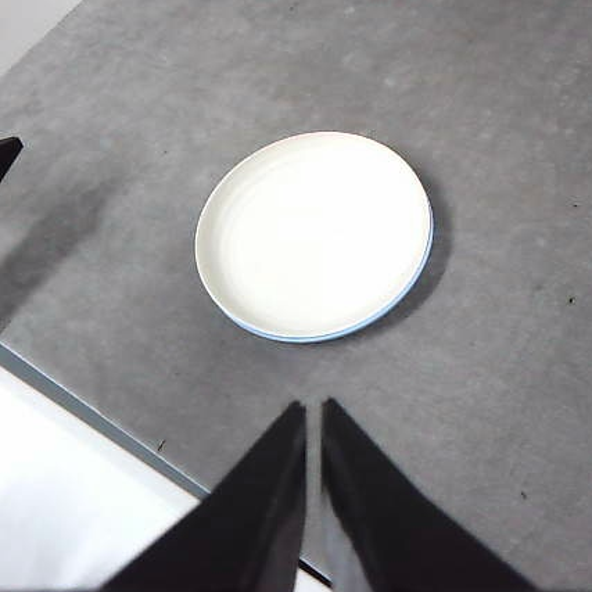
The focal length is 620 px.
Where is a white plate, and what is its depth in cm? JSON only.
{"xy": [314, 237], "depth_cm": 54.1}
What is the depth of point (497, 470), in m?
0.414
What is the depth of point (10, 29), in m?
1.437
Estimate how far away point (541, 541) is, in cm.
38.6
